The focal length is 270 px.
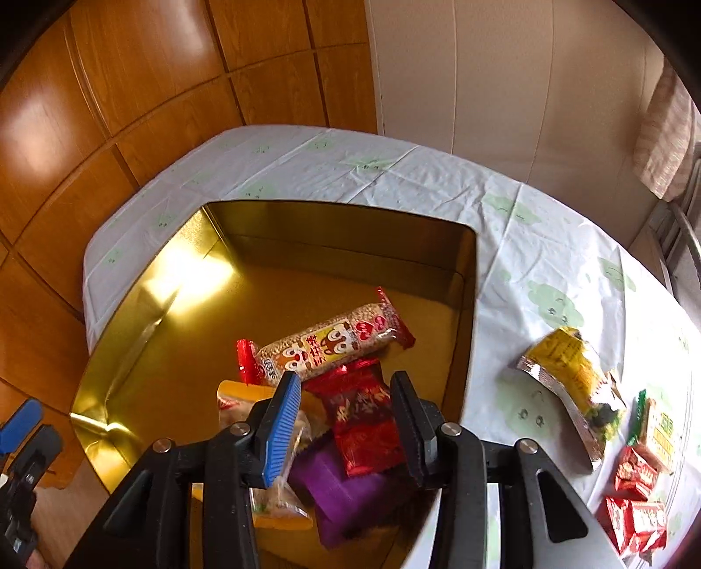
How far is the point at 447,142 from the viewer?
1.05 meters

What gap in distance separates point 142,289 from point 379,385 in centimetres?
23.3

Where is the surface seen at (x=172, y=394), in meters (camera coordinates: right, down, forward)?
(-0.146, 0.076, 0.188)

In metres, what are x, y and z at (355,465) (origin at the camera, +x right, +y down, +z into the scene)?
(0.005, 0.081, 0.120)

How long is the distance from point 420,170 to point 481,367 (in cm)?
26.0

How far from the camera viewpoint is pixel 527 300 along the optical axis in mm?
188

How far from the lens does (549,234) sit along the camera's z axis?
0.23 metres

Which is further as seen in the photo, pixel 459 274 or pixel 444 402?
pixel 459 274

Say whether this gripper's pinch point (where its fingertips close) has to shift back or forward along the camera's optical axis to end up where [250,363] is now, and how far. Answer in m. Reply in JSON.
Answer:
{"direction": "forward", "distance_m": 0.039}

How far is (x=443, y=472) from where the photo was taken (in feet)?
0.20

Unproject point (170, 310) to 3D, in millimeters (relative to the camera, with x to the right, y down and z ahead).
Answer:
(-182, 5, 240)

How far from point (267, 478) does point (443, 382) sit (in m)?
0.14

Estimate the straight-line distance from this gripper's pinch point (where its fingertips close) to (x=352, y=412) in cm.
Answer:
2.5

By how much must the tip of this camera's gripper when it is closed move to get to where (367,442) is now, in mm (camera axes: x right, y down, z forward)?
(11, 36, 0)

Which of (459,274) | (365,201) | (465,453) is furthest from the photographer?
(365,201)

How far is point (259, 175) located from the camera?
1.187 feet

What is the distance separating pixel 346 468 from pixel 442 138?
1.36 metres

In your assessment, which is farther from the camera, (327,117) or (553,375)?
(327,117)

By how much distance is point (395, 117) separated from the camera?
3.627 feet

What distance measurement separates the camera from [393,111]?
1085 millimetres

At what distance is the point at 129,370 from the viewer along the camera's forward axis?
0.20 metres

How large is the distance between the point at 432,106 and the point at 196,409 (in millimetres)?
1360

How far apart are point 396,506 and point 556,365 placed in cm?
13.4

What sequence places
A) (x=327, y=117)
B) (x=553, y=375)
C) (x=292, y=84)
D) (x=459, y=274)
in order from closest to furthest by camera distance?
(x=553, y=375)
(x=459, y=274)
(x=292, y=84)
(x=327, y=117)

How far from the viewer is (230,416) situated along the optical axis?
14.8cm

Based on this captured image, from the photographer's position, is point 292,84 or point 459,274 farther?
point 292,84

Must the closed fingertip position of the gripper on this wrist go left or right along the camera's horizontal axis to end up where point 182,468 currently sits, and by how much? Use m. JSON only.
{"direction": "left", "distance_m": 0.048}
